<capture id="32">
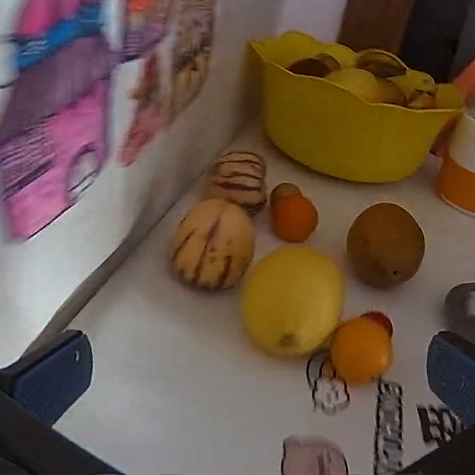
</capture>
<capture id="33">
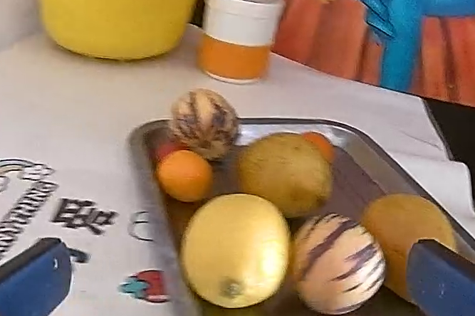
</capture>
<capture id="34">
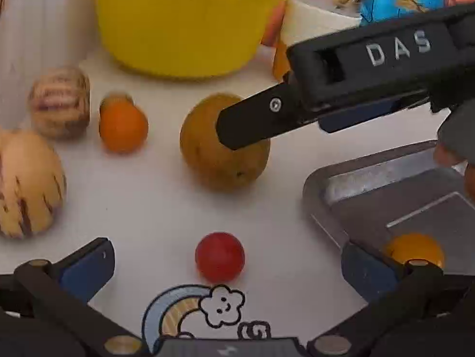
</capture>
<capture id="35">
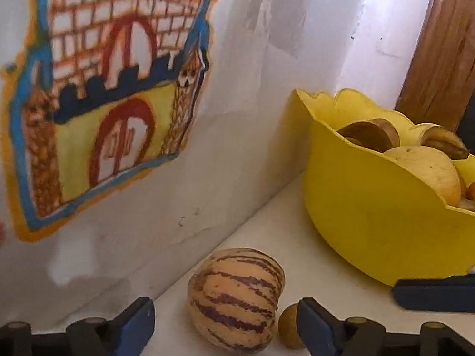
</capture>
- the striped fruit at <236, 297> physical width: 0.042 meters.
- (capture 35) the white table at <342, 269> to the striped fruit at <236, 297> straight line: 0.127 meters.
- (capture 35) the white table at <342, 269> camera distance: 0.249 meters.
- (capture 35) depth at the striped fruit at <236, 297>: 0.151 meters.
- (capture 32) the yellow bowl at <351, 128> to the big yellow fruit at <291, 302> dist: 0.215 meters.
